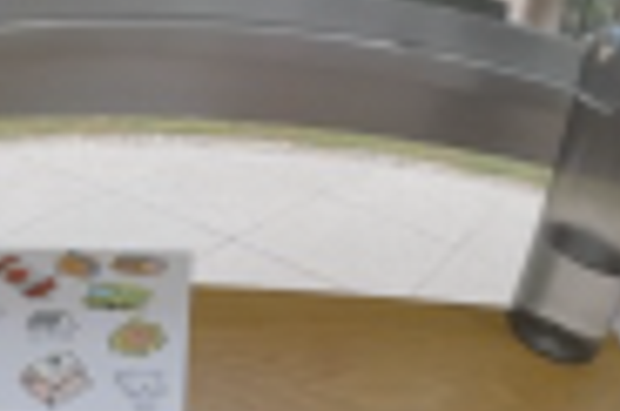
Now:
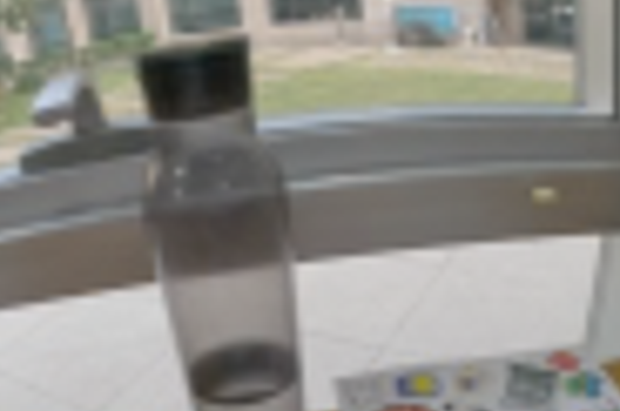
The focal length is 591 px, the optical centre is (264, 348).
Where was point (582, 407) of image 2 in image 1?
out of view
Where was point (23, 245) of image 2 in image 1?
[358, 56]
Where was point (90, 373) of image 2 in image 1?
hidden
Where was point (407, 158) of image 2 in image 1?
out of view
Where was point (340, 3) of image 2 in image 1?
out of view
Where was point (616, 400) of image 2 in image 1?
out of view
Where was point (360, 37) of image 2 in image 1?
out of view
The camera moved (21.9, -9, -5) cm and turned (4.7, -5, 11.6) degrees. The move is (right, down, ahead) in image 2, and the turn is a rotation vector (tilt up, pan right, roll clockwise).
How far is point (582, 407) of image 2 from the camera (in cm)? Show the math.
Same point in image 1: out of view, so can't triangulate
Depth ≈ 37.3 cm
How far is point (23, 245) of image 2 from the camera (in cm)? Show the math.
Same point in image 1: (358, 56)
Lens distortion: too large to triangulate
Depth ≈ 38.5 cm
